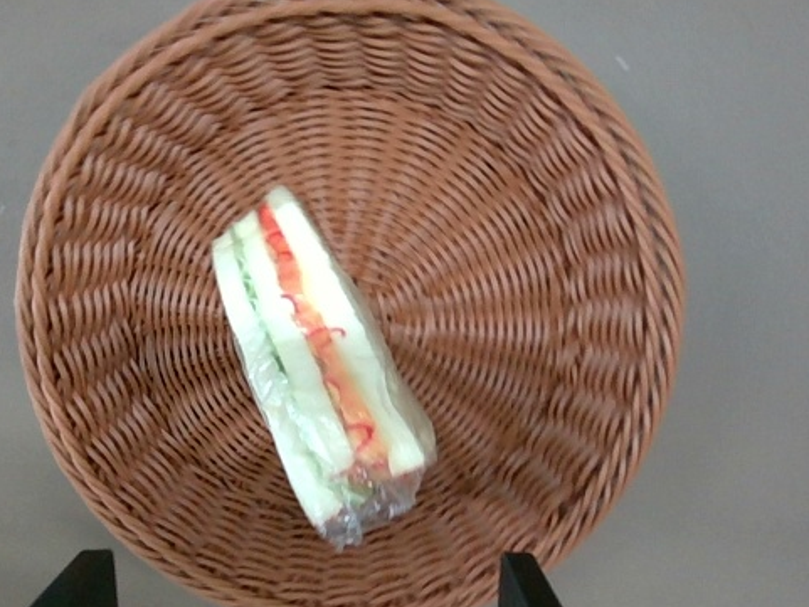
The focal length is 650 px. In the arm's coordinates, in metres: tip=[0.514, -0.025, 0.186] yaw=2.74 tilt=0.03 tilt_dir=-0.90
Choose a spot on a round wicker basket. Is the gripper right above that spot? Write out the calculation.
Round wicker basket: at (540, 195)
Going straight down, the gripper lands at: (330, 475)
Error right in the image ≈ 0.096 m
Error up in the image ≈ 0.102 m
Image right, in the arm's axes = (cos(yaw), sin(yaw)) = (cos(2.74), sin(2.74)) = (-0.920, 0.391)
Image up, in the arm's axes = (-sin(yaw), cos(yaw)) = (-0.391, -0.920)
Move = error right × image right + error up × image up = 0.096 × (-0.920, 0.391) + 0.102 × (-0.391, -0.920) = (-0.128, -0.056) m
Goal = tip + move = (0.514, -0.025) + (-0.128, -0.056) = (0.386, -0.081) m
Length of the move = √((-0.128)² + (-0.056)²) = 0.140 m
Lined up (within 0.02 m)? 0.140 ≥ 0.02, so no
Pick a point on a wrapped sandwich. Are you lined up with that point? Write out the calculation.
Wrapped sandwich: at (320, 377)
Going straight down, the gripper lands at: (330, 475)
Error right in the image ≈ -0.004 m
Error up in the image ≈ 0.031 m
Image right, in the arm's axes = (cos(yaw), sin(yaw)) = (cos(2.74), sin(2.74)) = (-0.920, 0.391)
Image up, in the arm's axes = (-sin(yaw), cos(yaw)) = (-0.391, -0.920)
Move = error right × image right + error up × image up = -0.004 × (-0.920, 0.391) + 0.031 × (-0.391, -0.920) = (-0.008, -0.030) m
Goal = tip + move = (0.514, -0.025) + (-0.008, -0.030) = (0.506, -0.055) m
Length of the move = √((-0.008)² + (-0.030)²) = 0.031 m
Lined up (within 0.02 m)? 0.031 ≥ 0.02, so no
